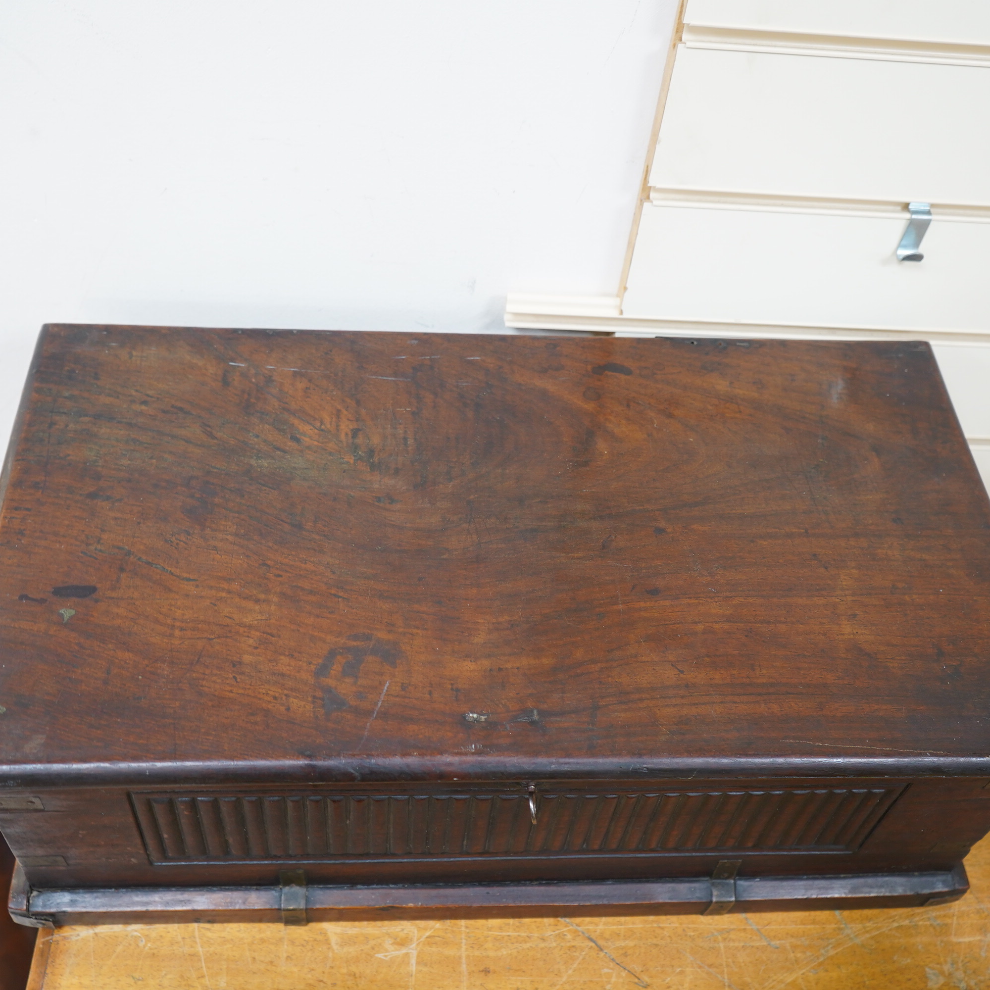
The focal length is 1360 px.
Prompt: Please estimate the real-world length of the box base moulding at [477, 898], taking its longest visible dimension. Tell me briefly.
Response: Looks like 546 millimeters.

